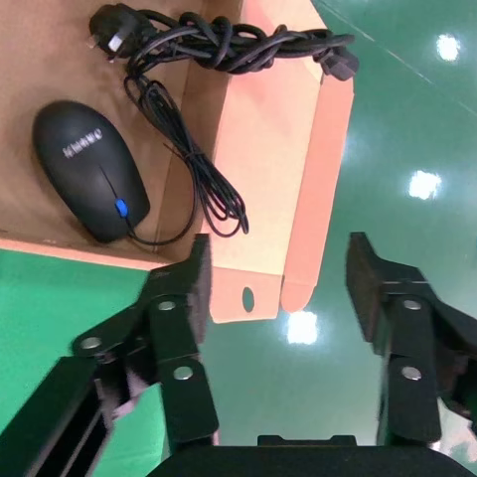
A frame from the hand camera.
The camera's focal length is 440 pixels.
the black mouse near 84,156 - width	2.3 inches.
max dimension of the black mouse near 84,156	4.1 inches.
